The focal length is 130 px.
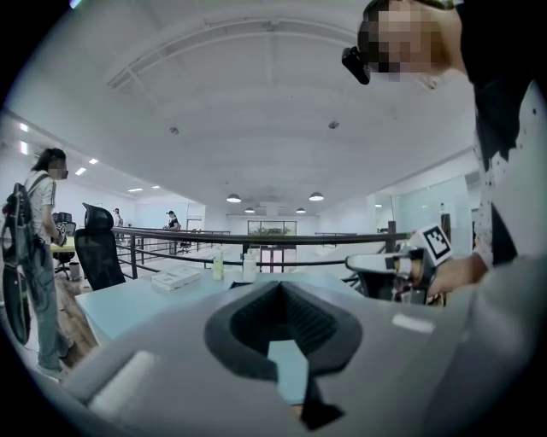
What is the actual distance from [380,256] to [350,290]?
58.2 centimetres

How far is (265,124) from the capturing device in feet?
8.681

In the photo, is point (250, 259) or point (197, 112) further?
point (197, 112)

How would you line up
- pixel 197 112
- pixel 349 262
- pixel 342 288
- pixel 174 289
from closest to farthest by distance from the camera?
pixel 349 262
pixel 174 289
pixel 342 288
pixel 197 112

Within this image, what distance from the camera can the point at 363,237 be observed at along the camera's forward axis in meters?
1.064

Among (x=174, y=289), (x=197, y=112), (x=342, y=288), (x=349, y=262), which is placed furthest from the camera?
(x=197, y=112)

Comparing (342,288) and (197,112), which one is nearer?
(342,288)

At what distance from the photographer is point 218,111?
7.219 feet

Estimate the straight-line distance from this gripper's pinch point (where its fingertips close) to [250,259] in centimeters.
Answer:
67.6

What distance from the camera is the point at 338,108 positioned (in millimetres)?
2051

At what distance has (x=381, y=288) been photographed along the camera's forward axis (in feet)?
0.554

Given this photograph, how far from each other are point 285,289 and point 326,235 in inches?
41.90

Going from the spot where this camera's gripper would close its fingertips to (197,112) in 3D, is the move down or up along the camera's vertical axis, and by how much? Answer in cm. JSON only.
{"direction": "up", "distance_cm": 240.6}

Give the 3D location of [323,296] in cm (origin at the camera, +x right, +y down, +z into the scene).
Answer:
(3.1, 5.2, 7.5)

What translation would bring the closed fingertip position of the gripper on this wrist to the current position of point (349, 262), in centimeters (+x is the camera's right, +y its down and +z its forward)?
(11.6, 2.2, 8.6)

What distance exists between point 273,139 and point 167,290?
143.79 inches

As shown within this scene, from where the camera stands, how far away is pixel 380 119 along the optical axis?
1989mm

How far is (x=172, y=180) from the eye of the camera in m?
2.941

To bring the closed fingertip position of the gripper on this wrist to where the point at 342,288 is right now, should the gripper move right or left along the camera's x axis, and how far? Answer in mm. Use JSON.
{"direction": "right", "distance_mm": 357}

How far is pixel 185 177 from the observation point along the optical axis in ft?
10.927

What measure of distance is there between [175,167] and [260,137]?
2.458 meters

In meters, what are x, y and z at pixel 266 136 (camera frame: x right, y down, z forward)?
(-0.262, -2.143, 3.054)

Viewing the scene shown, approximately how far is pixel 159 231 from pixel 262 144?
328.1 cm

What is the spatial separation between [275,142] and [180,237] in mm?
3260

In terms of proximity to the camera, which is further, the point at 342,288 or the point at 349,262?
the point at 342,288

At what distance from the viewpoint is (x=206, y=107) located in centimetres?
203.2

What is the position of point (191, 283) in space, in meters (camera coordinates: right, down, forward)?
(-0.482, 0.372, 0.605)
